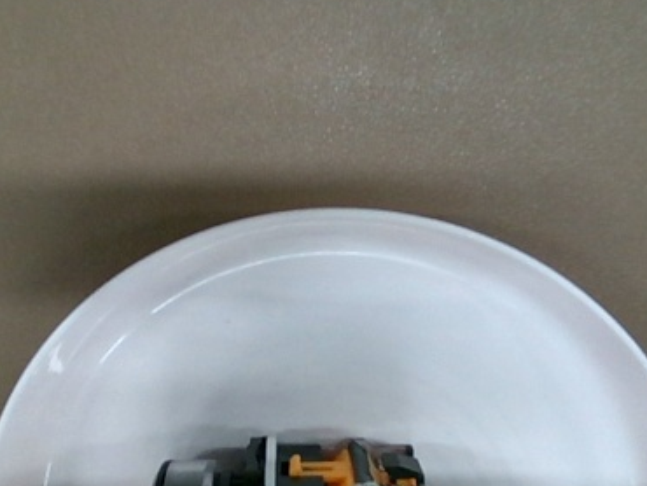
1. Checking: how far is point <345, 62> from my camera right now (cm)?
Approximately 16.9 centimetres
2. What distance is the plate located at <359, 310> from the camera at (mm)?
Approximately 170 millimetres
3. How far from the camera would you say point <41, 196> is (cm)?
Approximately 17.3 centimetres
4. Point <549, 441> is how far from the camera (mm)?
Approximately 174 millimetres
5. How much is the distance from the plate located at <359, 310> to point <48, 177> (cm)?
Approximately 8.6 centimetres
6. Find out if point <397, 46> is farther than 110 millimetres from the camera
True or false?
True
